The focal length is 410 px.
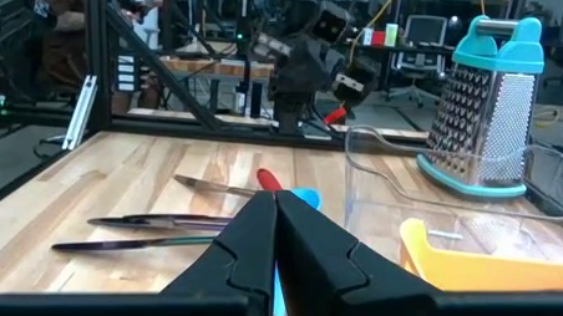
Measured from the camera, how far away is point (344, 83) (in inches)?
23.96

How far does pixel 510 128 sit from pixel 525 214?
0.397 feet

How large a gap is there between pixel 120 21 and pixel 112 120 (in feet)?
0.610

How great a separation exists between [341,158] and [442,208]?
0.653 feet

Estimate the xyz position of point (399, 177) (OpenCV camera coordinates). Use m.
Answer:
(0.189, 0.031, 0.681)

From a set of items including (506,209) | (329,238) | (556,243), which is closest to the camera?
(329,238)

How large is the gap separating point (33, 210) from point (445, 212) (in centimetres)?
53.5

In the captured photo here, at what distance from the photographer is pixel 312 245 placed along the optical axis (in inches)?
2.95

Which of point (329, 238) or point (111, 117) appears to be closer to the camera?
point (329, 238)

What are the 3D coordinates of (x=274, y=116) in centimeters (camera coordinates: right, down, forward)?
(-1.5, -8.0, 77.8)

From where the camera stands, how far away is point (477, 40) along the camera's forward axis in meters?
0.610

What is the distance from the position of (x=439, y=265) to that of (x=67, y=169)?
1.657ft

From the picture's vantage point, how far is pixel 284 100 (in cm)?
75.5

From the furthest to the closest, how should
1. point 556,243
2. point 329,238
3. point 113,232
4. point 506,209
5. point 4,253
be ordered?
point 506,209 → point 556,243 → point 113,232 → point 4,253 → point 329,238

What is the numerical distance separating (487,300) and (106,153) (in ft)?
2.246

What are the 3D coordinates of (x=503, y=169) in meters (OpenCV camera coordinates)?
(0.316, 0.016, 0.608)

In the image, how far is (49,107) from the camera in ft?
2.560

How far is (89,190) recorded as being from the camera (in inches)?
20.60

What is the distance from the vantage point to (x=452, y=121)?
64.6 centimetres

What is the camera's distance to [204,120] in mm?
760

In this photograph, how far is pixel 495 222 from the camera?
1.854ft

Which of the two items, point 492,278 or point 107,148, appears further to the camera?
point 107,148
